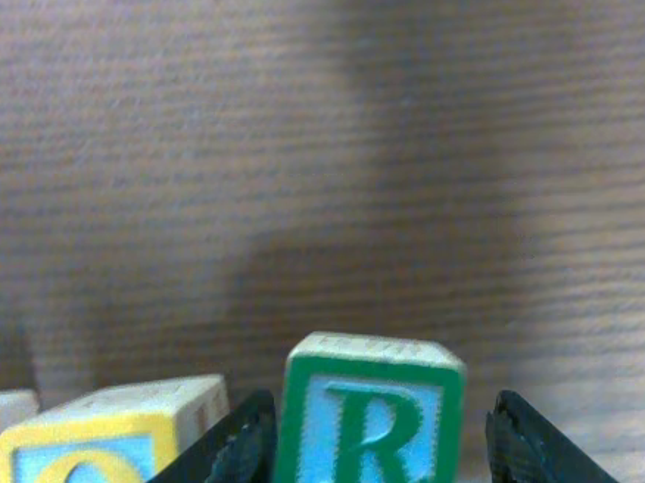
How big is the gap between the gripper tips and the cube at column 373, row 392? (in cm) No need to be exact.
2 centimetres.
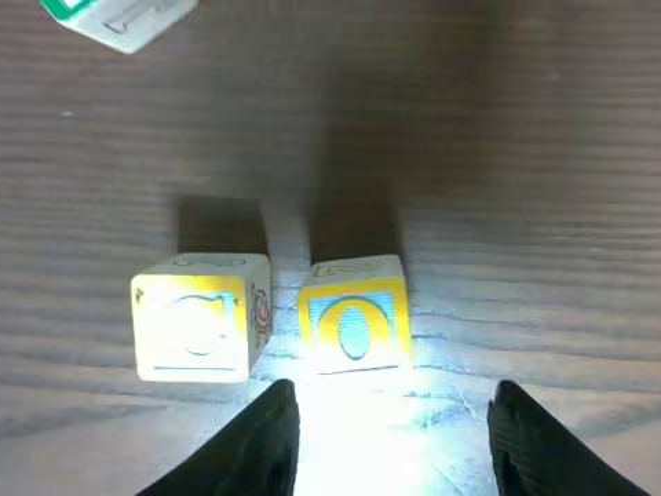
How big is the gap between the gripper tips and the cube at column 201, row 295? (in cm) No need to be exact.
6 centimetres.
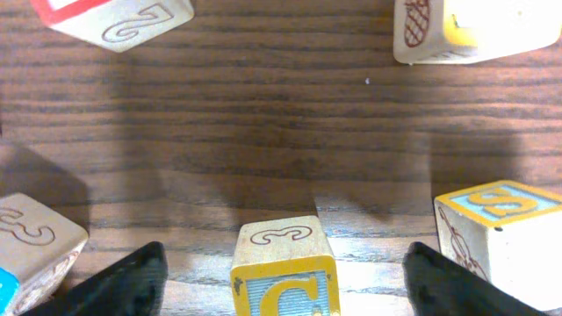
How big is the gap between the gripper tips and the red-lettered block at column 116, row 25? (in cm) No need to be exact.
9 centimetres.
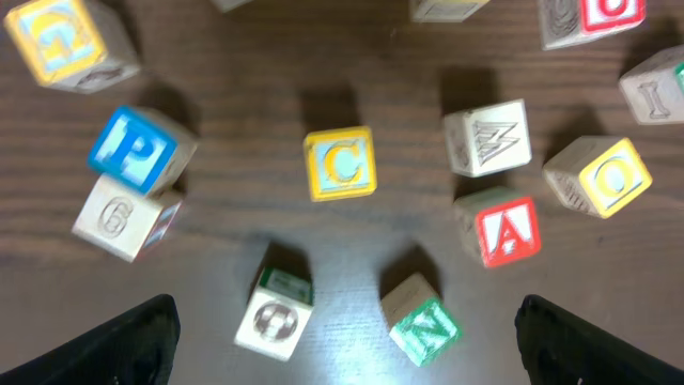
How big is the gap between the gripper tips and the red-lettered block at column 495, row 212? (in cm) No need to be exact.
11 centimetres.
